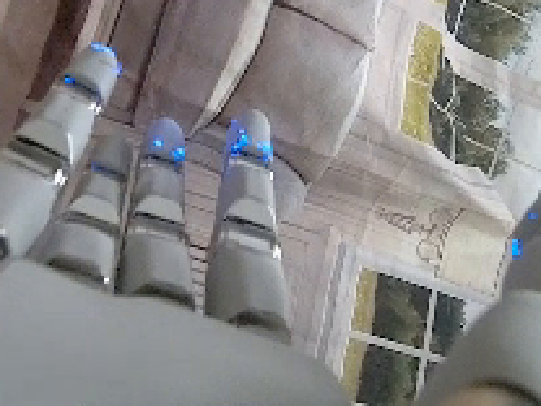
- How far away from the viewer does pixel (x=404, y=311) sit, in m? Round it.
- Pixel (x=404, y=311) sits about 0.85 metres away.
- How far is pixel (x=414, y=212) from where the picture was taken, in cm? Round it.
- Its depth is about 85 centimetres.
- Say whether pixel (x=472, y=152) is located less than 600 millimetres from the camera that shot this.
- no
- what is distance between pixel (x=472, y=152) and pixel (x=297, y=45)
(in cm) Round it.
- About 35 centimetres, straight-line.
